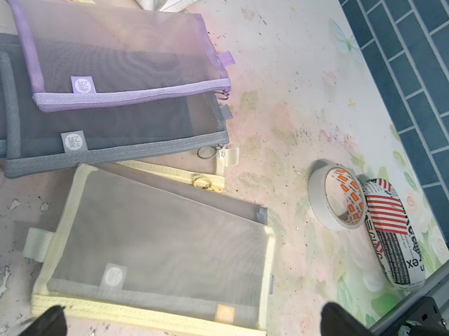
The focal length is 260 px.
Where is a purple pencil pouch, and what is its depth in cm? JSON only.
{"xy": [105, 56], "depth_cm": 28.6}
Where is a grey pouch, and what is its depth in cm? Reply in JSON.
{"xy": [64, 138], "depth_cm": 24.2}
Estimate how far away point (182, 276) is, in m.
0.269
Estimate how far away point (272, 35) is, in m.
0.463
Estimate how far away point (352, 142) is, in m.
0.476
